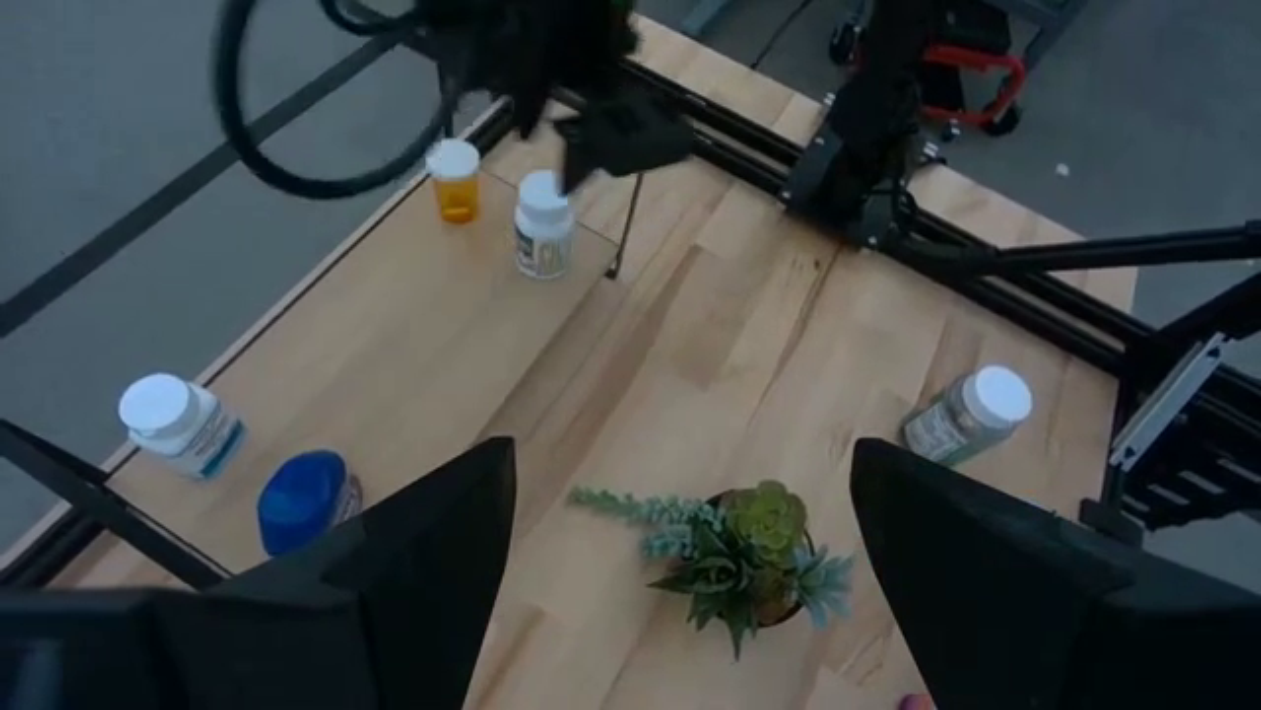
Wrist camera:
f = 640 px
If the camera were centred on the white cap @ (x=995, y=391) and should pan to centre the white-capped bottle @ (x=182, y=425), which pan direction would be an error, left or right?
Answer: right
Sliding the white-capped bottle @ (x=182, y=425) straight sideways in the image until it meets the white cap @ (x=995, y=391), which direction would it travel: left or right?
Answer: right
